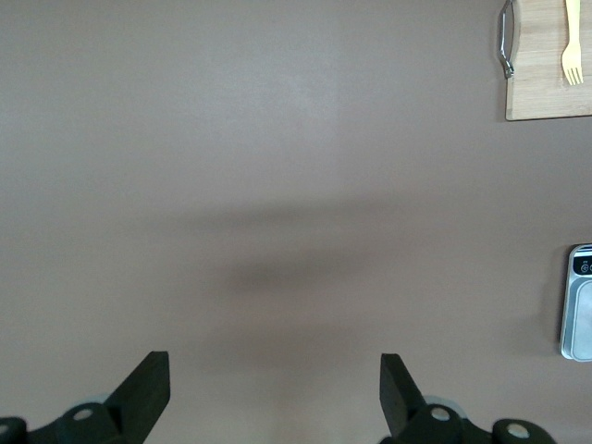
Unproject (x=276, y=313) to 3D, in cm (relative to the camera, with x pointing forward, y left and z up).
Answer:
(58.8, 3.7, -14.3)

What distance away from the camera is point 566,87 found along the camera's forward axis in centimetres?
51.8

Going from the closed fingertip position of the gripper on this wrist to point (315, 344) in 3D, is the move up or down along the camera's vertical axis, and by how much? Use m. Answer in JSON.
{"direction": "down", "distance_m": 0.138}

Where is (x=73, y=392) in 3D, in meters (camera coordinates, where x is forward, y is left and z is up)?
(0.611, 0.387, -0.287)

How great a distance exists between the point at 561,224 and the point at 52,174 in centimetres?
79.1

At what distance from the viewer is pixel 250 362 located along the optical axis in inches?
23.92

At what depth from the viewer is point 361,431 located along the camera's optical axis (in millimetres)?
649

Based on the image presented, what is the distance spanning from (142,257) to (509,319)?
2.014 ft

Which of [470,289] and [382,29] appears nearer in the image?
[382,29]

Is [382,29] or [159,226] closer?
[382,29]

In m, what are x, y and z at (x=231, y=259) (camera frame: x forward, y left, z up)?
(0.565, 0.106, -0.053)

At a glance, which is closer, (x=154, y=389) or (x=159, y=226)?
(x=154, y=389)

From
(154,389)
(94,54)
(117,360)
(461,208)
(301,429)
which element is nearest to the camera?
(154,389)

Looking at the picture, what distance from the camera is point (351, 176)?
0.54m

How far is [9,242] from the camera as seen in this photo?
546 millimetres

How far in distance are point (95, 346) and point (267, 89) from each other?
0.50 m

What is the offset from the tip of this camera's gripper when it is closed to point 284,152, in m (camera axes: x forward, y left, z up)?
(0.365, 0.011, 0.171)

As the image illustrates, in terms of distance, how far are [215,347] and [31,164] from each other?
39.4cm

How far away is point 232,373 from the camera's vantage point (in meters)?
0.61

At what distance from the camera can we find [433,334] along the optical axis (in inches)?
23.90

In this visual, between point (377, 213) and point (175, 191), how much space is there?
1.017ft

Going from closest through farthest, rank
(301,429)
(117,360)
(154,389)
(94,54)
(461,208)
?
(154,389), (94,54), (461,208), (117,360), (301,429)

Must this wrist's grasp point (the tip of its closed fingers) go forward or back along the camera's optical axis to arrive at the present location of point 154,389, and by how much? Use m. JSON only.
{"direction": "back", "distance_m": 0.029}

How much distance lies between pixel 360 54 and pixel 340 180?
0.18 meters

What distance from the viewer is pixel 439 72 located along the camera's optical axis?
0.51m

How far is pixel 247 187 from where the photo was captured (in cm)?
54.0

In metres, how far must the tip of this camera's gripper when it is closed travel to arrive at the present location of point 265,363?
0.48
